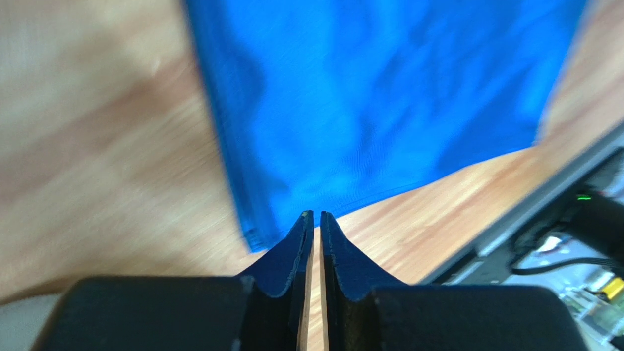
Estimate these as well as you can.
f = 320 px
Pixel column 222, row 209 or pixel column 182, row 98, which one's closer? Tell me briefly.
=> Pixel column 182, row 98.
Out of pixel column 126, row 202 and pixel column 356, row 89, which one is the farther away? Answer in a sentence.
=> My answer is pixel column 356, row 89.
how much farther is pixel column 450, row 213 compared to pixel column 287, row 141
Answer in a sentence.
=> I'd say 11.5 cm.
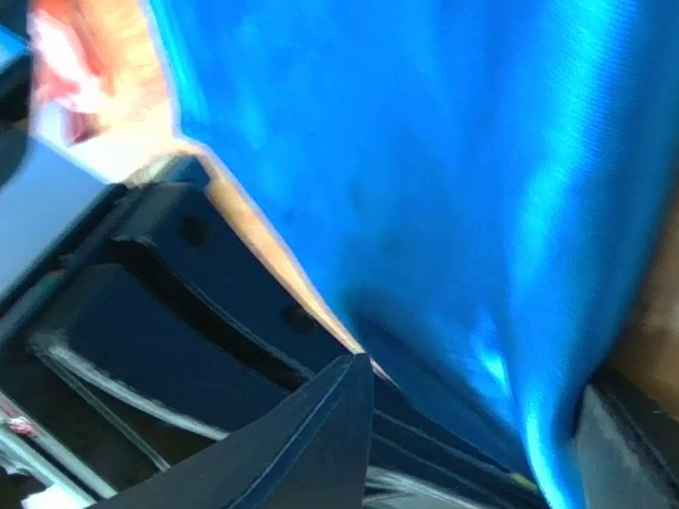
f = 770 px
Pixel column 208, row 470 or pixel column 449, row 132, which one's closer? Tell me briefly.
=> Pixel column 208, row 470.
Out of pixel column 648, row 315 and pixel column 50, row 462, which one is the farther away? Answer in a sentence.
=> My answer is pixel column 50, row 462.
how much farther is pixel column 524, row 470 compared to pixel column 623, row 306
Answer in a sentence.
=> I'd say 6.1 cm.
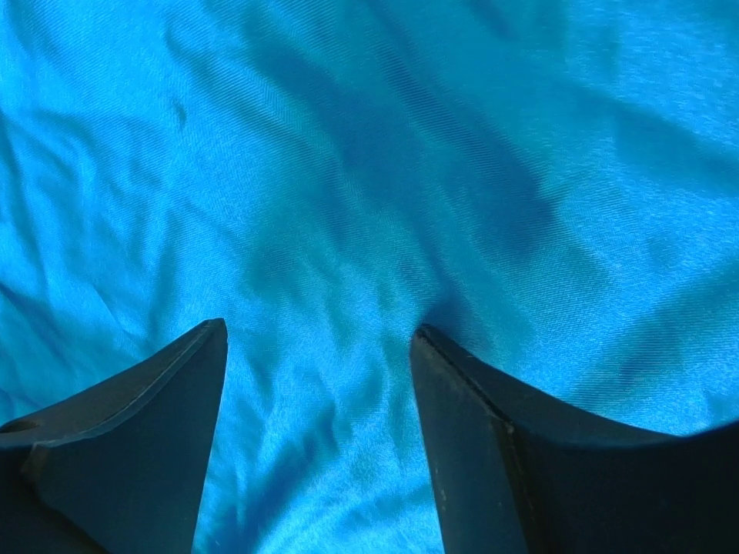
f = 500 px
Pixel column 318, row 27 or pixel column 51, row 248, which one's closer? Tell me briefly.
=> Pixel column 318, row 27.
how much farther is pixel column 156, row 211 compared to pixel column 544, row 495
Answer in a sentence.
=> I'd say 8.4 cm.
